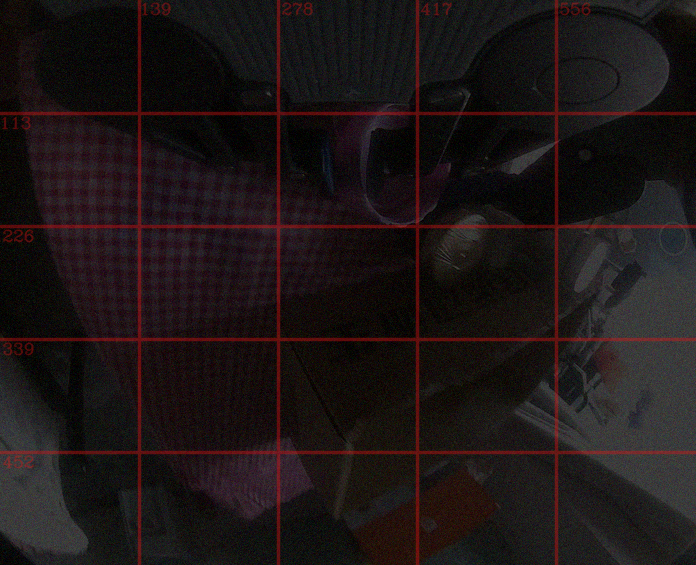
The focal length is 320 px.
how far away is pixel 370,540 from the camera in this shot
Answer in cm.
69.9
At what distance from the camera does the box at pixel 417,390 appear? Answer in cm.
16.4
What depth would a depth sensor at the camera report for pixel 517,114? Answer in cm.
5.7
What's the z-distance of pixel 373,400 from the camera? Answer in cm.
15.8
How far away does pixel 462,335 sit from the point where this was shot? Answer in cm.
20.1
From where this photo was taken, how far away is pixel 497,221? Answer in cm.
23.5
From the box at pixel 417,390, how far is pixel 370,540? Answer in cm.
90.5
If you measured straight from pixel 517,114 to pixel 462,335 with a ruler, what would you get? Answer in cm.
16.8
